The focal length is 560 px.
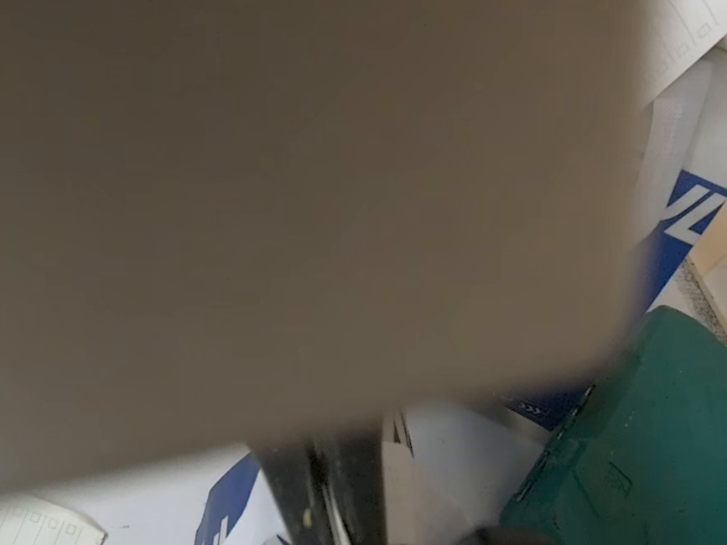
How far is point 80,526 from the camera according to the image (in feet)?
0.96

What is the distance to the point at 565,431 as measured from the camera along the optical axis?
35.0cm

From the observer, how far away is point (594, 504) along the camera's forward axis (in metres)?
0.33

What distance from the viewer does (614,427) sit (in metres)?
0.36
